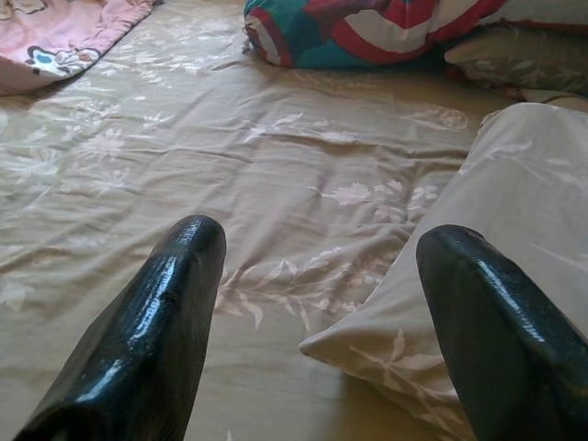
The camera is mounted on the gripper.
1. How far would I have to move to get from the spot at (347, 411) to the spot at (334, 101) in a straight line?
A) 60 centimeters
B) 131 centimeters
A
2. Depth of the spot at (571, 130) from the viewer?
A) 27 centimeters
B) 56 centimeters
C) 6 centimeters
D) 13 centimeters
B
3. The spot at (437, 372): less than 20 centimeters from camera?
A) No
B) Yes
A
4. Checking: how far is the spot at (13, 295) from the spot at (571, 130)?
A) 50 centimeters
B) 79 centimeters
B
